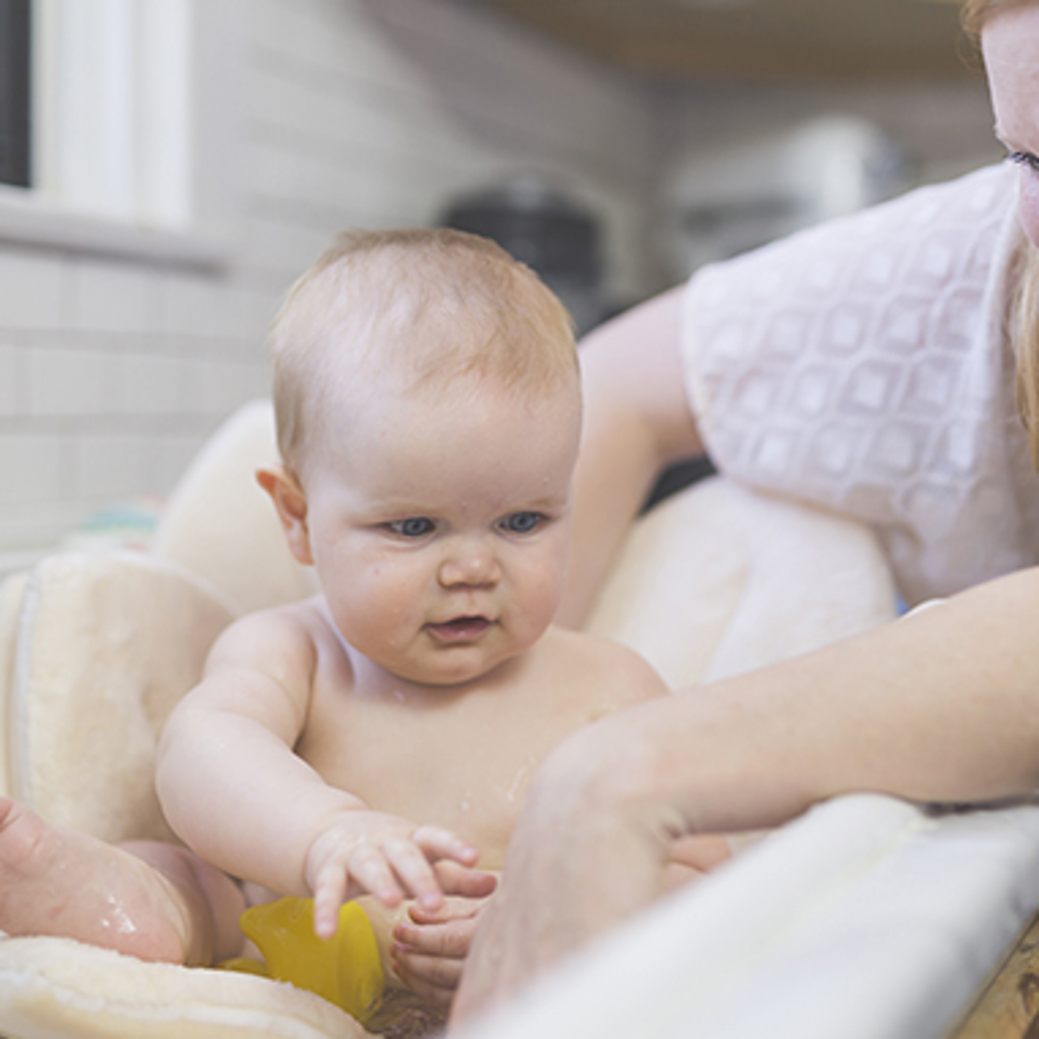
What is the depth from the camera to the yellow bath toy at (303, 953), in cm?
78.1
